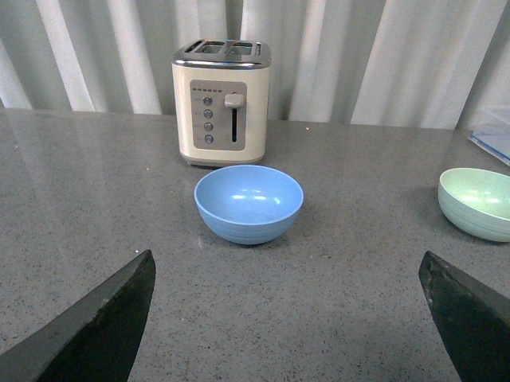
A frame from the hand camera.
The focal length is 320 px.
**What distance is the blue bowl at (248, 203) from the camera at in inches? Digits only.**
17.7

**how far is the blue bowl off the gripper centerline, left or right in inches? Digits only. Count right as positive.**
-0.7

